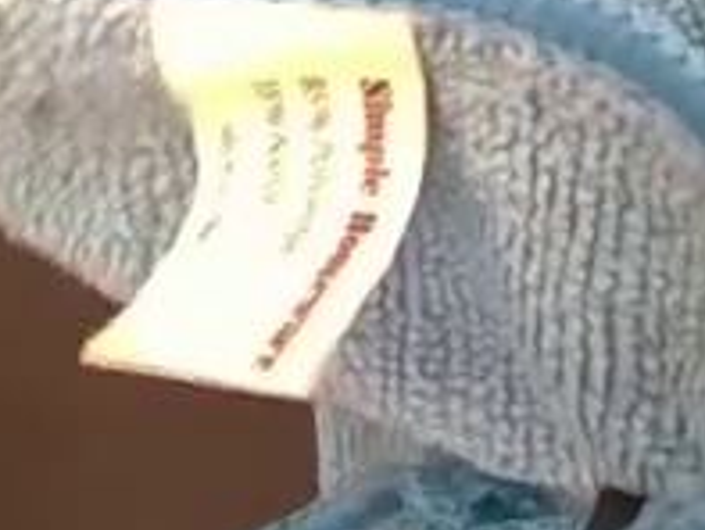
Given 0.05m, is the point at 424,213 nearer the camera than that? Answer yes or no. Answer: No
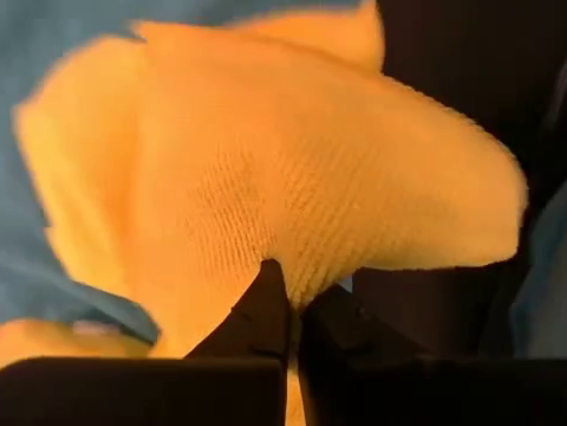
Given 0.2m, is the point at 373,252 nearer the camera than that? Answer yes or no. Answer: Yes
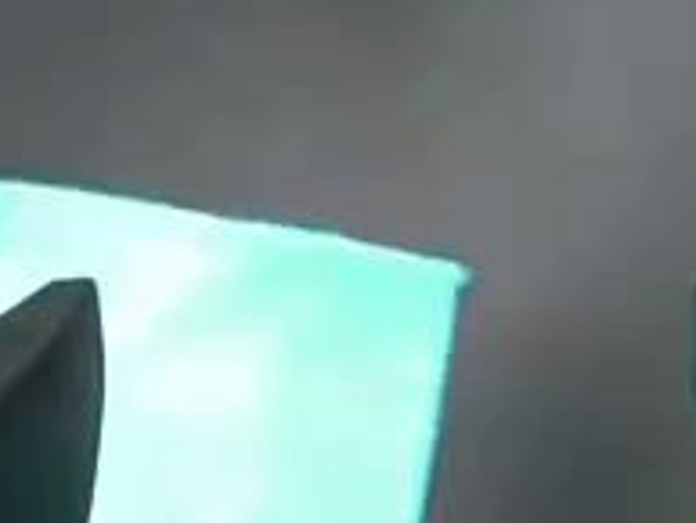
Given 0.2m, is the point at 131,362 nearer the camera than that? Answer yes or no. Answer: No
